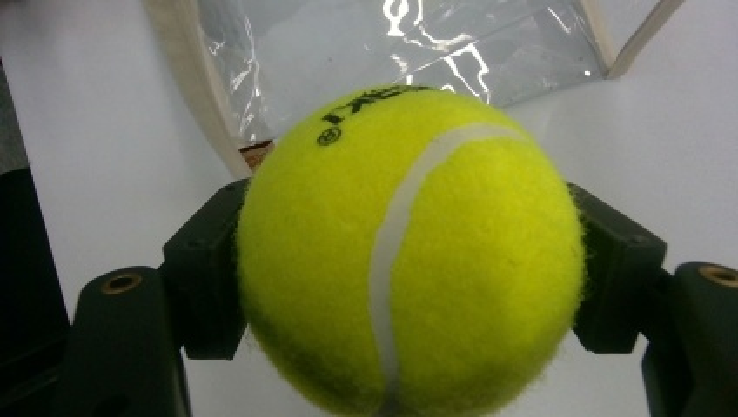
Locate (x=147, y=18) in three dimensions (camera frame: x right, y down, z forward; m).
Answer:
(-0.159, -0.137, 0.270)

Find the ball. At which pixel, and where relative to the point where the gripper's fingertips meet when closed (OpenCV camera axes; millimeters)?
[436,226], offset (1, -4, -55)

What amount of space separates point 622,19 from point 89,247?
0.379 m

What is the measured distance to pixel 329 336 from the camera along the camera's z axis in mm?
60

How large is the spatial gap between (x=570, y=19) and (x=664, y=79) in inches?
2.73

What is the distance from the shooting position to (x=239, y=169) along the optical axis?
0.202m

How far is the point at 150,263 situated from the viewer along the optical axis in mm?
246

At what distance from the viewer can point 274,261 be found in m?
0.064

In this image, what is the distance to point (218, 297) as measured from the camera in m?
0.073

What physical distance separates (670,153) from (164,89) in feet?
1.092

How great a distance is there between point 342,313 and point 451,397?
2.2 centimetres

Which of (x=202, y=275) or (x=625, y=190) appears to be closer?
(x=202, y=275)

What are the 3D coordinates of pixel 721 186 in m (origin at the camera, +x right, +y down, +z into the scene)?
(0.213, -0.013, 0.227)

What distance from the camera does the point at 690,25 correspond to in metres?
0.239

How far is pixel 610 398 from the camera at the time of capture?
218 mm

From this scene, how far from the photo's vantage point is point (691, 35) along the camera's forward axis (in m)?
0.238

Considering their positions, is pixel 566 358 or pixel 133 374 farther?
pixel 566 358

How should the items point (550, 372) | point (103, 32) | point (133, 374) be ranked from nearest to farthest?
point (133, 374)
point (550, 372)
point (103, 32)
